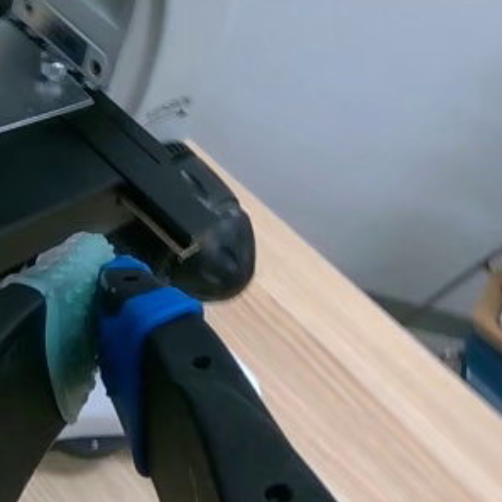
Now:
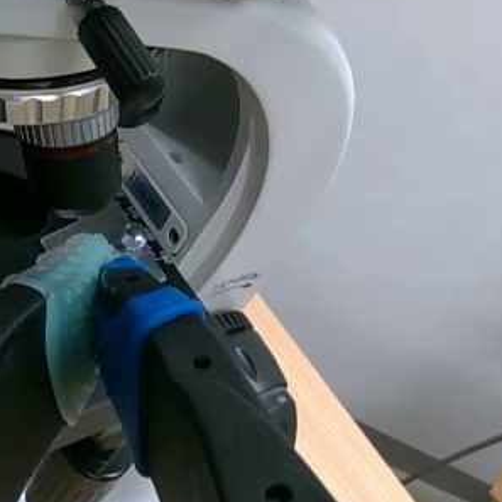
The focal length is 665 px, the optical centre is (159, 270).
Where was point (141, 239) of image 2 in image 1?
[60, 65]
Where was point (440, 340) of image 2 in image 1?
[403, 188]
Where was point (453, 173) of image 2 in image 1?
[388, 16]
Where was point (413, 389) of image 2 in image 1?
[386, 241]
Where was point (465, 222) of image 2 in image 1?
[408, 64]
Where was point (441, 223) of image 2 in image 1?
[385, 70]
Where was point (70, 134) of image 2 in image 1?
out of view
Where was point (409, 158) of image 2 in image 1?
[342, 9]
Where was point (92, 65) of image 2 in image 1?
out of view
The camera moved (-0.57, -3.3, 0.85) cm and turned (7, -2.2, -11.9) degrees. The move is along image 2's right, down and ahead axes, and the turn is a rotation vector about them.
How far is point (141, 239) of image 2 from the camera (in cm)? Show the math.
Match in image 1: (60, 65)
Lens distortion: small
With the camera's turn undone = (60, 65) rotated by (-7, 2.2, 11.9) degrees = (123, 139)
Parallax in y = 139 - 239 = -100 px
Pixels from centre = 139 - 270 = -131 px
Depth = (focal length · move down - pixels from centre · move ahead) / parallax = (665 · (-3.3) - (-131) · 0.85) / (-100) = (-2194.5 - (-111.35)) / (-100) = -2083.15 / (-100) = 20.8 cm
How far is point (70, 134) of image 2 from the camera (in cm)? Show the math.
Match in image 1: out of view, so can't triangulate
Depth ≈ 14.3 cm
